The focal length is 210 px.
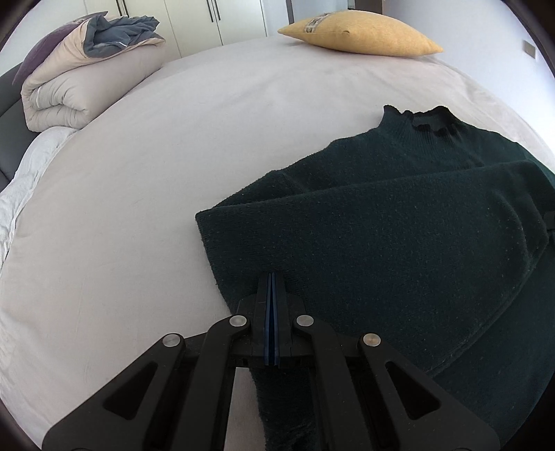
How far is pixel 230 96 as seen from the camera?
0.29 meters

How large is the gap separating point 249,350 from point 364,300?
0.211 feet

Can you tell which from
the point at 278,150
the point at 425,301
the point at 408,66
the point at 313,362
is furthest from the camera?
the point at 408,66

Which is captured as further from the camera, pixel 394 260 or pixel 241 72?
pixel 241 72

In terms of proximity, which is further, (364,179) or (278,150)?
(278,150)

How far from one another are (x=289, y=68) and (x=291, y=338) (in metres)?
0.45

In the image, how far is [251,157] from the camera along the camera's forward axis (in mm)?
190

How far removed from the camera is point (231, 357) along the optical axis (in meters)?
0.06

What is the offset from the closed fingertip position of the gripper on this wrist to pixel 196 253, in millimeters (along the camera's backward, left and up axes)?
(-13, 53, 15)

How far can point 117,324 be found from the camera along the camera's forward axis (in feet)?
0.38

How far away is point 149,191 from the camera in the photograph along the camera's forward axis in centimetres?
18.7

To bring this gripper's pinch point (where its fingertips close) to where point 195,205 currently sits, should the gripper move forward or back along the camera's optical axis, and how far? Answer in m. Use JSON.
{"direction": "forward", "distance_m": 0.037}

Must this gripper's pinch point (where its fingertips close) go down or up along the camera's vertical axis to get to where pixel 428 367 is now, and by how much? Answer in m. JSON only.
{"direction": "down", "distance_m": 0.036}

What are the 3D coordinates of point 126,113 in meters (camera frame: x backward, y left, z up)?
(-0.376, 0.348, 0.267)

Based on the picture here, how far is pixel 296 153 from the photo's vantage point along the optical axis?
0.610ft

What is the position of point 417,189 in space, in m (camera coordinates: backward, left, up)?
(-0.120, -0.098, 0.024)

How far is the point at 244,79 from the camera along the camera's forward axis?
0.33 metres

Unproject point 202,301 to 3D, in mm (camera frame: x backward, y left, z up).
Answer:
(-123, 43, -48)

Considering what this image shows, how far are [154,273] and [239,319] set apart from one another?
9.5 cm

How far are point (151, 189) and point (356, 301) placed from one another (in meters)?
0.20

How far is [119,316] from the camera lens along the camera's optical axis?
121mm

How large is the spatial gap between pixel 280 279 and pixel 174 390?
0.07 m

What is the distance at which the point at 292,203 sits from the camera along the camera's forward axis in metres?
0.13

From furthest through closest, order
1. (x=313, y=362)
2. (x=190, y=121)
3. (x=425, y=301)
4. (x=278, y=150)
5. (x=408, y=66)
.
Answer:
(x=408, y=66)
(x=190, y=121)
(x=278, y=150)
(x=425, y=301)
(x=313, y=362)

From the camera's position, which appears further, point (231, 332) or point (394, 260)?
point (394, 260)

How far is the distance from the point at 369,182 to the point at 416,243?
56 millimetres

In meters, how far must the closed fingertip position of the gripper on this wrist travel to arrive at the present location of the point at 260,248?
0.02
